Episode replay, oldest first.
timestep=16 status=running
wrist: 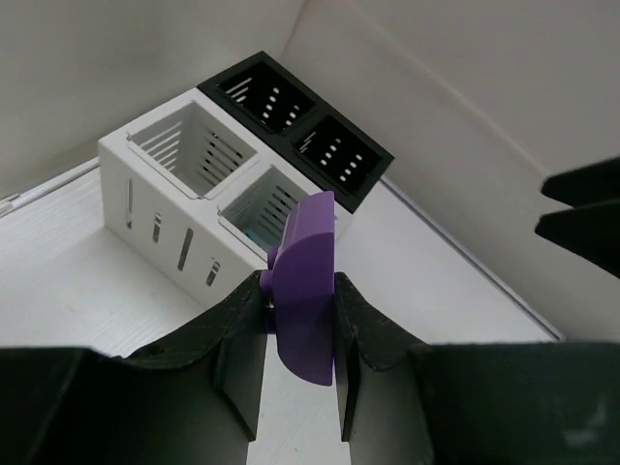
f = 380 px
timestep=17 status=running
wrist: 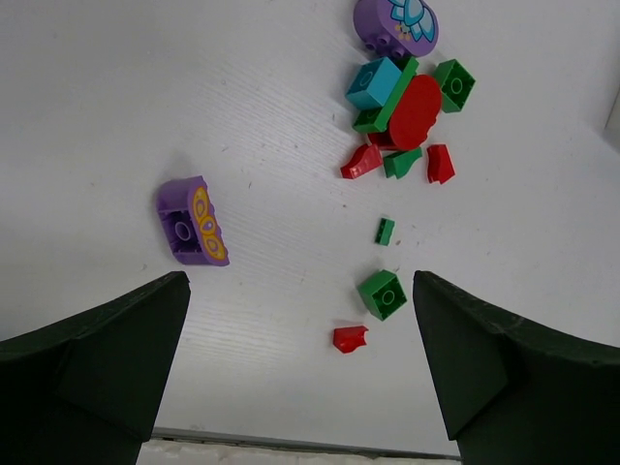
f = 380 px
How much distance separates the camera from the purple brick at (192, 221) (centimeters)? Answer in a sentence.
The purple brick at (192, 221) sits about 23.8 centimeters away.

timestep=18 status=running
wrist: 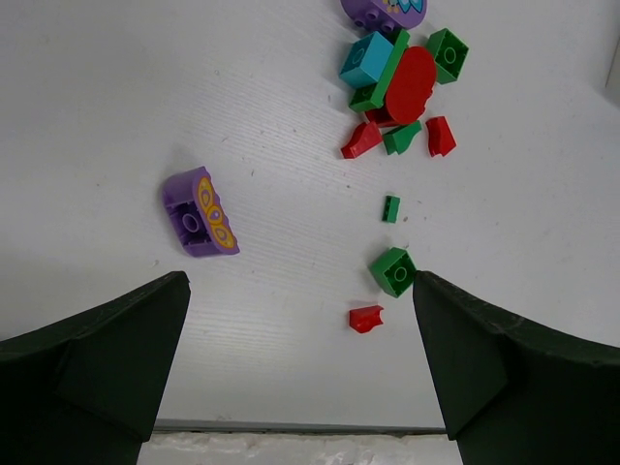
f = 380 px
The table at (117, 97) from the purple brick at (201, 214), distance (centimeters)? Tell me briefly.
9.2 centimeters or so.

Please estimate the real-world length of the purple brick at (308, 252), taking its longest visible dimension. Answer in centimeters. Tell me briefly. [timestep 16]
Roughly 6.0 centimeters.

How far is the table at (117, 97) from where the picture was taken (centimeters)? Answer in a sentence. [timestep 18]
That's 23.9 centimeters.

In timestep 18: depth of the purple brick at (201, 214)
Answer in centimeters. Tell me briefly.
Approximately 24.0 centimeters.

